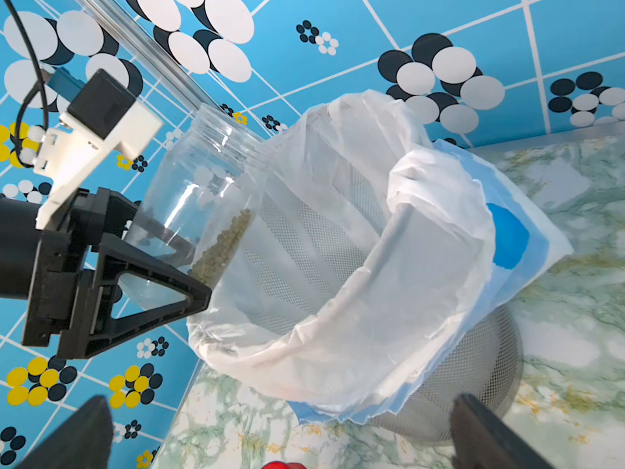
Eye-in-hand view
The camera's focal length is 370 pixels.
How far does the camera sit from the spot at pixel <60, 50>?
~58 centimetres
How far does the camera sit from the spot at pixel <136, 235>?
~23 centimetres
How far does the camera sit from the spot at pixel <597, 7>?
~40 centimetres
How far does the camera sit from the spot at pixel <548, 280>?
~42 centimetres
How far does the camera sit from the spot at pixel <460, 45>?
~49 centimetres
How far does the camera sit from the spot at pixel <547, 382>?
~38 centimetres
